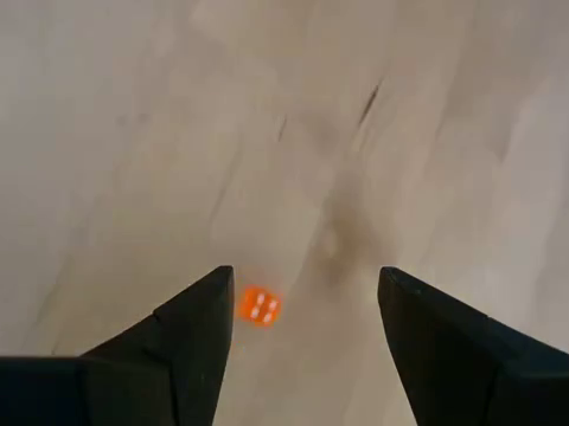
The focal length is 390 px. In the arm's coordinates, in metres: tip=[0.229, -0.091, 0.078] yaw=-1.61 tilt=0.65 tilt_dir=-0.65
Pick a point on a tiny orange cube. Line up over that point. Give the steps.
Tiny orange cube: at (261, 305)
Spot straight below the gripper: (225, 284)
Offset right in the picture ≈ 0.017 m
Offset up in the picture ≈ -0.010 m
Picture right, in the arm's axes = (cos(yaw), sin(yaw)) = (cos(-1.61), sin(-1.61)) = (-0.039, -0.999)
Picture up, in the arm's axes = (-sin(yaw), cos(yaw)) = (0.999, -0.039)
Move = offset right × picture right + offset up × picture up = 0.017 × (-0.039, -0.999) + (-0.010) × (0.999, -0.039) = (-0.011, -0.017) m
Goal = tip + move = (0.229, -0.091) + (-0.011, -0.017) = (0.218, -0.108) m
Distance to move = √((-0.011)² + (-0.017)²) = 0.02025 m
Lined up before the move (within 0.02 m)? 0.02025 ≥ 0.02, so no
